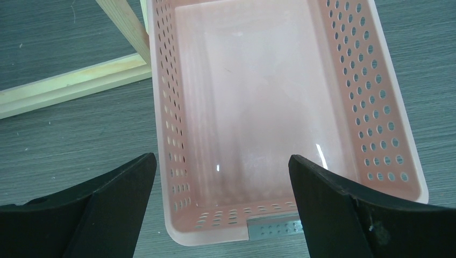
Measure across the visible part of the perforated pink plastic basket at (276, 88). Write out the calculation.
Actual span ≈ 20.9 cm
Opposite edges: (157, 124), (402, 100)
Span in pixels = √((402 - 157)² + (124 - 100)²) = 246 px
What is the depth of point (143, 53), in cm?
23.5
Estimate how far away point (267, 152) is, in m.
0.274
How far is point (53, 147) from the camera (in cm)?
29.0
